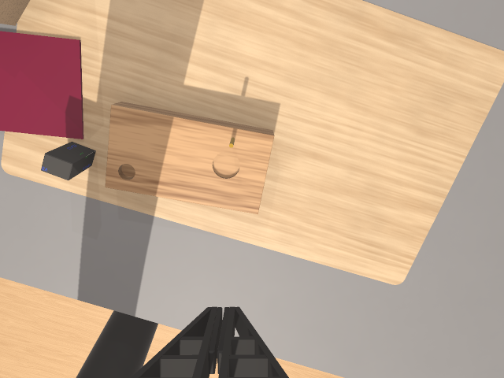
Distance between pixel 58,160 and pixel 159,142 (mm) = 104
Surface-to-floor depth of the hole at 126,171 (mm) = 12
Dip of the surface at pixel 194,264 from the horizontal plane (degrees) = 0
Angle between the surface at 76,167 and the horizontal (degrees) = 90
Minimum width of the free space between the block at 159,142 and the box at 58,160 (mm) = 25
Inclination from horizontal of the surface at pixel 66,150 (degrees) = 90
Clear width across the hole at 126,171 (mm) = 19
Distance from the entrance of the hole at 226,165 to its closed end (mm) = 4
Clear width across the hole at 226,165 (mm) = 31
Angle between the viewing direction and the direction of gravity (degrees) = 18
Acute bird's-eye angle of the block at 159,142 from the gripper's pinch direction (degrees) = 11
